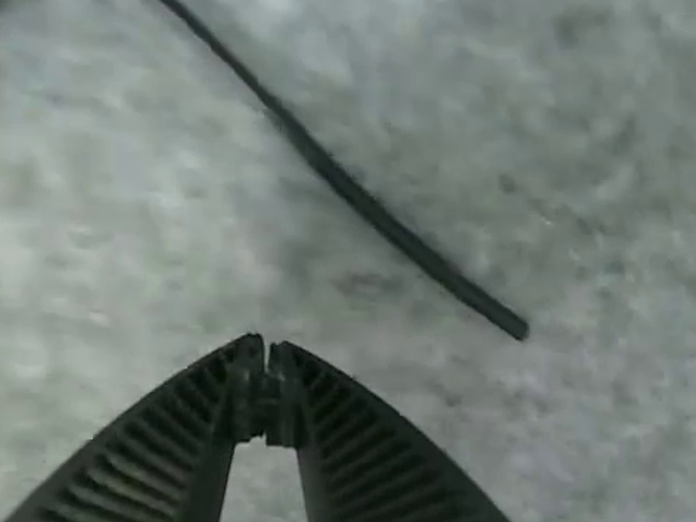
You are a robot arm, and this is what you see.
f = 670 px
| the spot at (465, 179) camera range | 5.6 inches. |
| depth at the spot at (49, 118) | 5.3 inches. |
| estimated depth of the spot at (372, 276) | 5.9 inches. |
| depth at the spot at (49, 295) | 5.7 inches. |
| depth reading for the spot at (28, 304) | 5.7 inches. |
| the spot at (83, 129) distance from viewpoint | 5.3 inches. |
